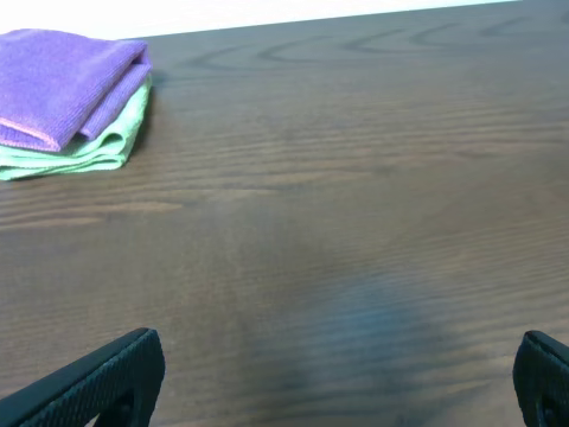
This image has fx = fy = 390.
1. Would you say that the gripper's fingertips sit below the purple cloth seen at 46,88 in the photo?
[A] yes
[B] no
A
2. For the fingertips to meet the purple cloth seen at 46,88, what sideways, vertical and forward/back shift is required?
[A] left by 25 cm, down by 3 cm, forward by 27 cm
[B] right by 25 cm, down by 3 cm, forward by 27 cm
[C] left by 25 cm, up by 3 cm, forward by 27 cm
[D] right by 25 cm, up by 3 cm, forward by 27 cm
C
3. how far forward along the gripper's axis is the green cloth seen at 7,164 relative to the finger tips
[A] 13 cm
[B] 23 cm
B
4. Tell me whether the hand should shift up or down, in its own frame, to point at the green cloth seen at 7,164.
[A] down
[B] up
A
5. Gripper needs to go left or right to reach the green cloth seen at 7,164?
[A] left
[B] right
A
